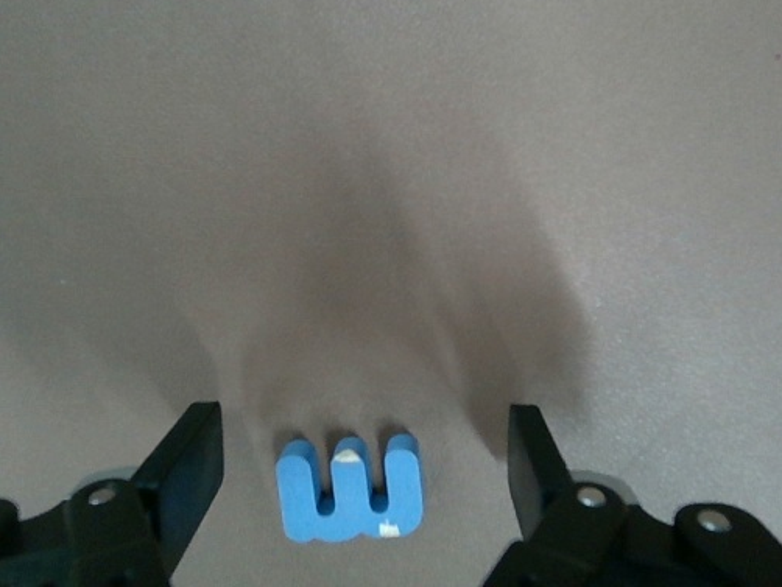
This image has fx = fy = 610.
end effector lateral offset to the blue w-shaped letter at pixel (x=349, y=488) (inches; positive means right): -0.1
